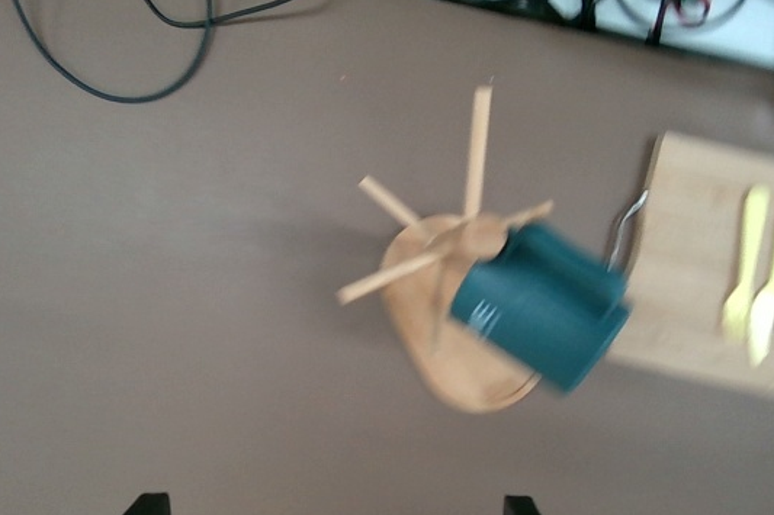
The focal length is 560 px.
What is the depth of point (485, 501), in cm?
62.5
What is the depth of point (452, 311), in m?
0.385
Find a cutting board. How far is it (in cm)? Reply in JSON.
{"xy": [681, 280], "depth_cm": 59.1}
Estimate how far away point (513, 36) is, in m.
0.586
